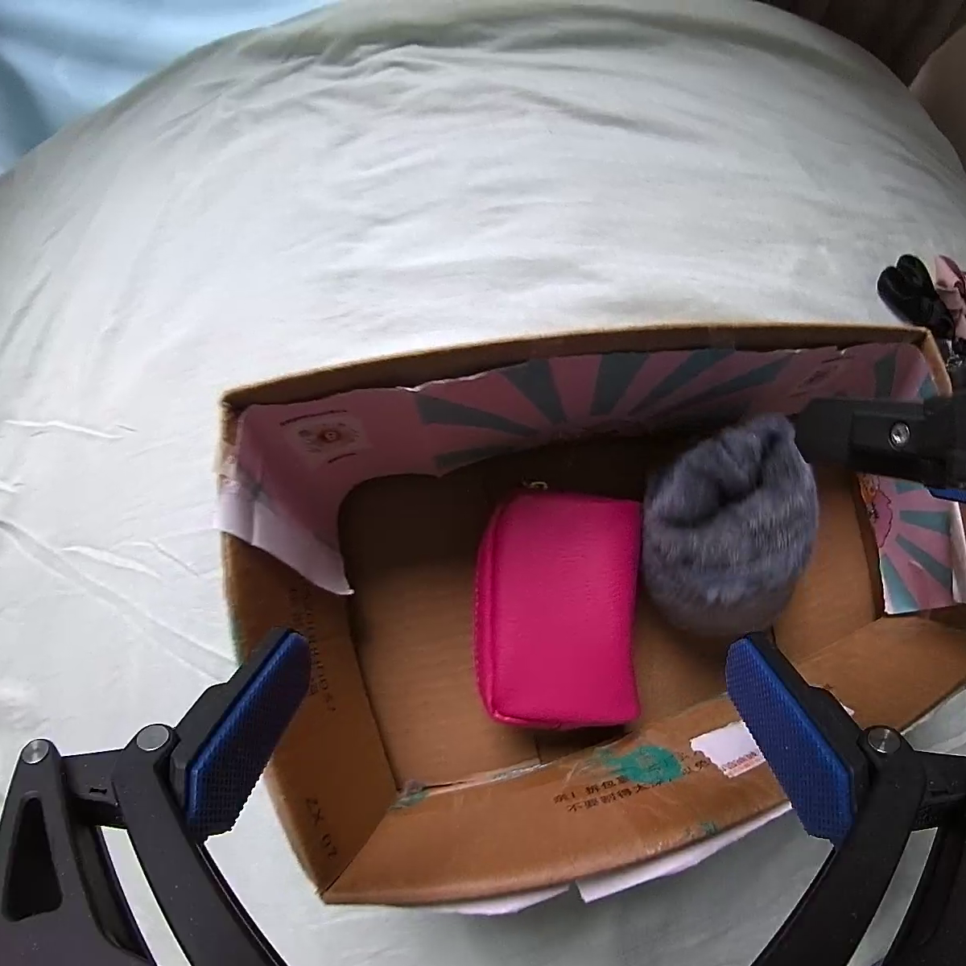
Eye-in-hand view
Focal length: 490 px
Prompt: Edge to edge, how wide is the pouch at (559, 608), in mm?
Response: 62mm

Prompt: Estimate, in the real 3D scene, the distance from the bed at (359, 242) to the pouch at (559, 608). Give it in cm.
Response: 22.9cm

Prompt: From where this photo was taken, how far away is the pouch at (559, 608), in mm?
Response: 180mm

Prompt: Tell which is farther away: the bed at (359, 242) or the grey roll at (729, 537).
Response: the bed

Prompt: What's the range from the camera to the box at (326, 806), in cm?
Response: 12.9cm

